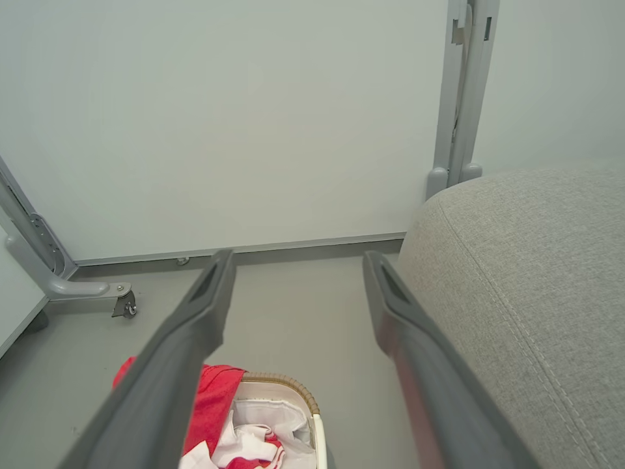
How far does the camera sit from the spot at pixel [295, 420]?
42.4 cm
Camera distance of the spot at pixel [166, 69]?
60.0 cm
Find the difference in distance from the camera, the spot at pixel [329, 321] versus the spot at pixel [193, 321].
62.0 cm
